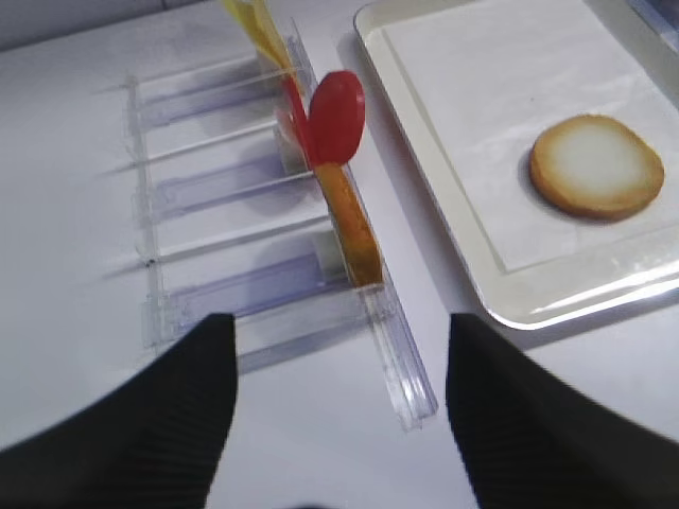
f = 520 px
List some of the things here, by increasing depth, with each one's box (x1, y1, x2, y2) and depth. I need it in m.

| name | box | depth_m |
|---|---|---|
| white tray | [355, 0, 679, 330] | 0.385 |
| red plastic spoon | [309, 71, 365, 165] | 0.406 |
| round brown bun | [530, 115, 664, 221] | 0.414 |
| yellow strip | [222, 0, 290, 69] | 0.444 |
| white paper sheet | [387, 0, 679, 270] | 0.492 |

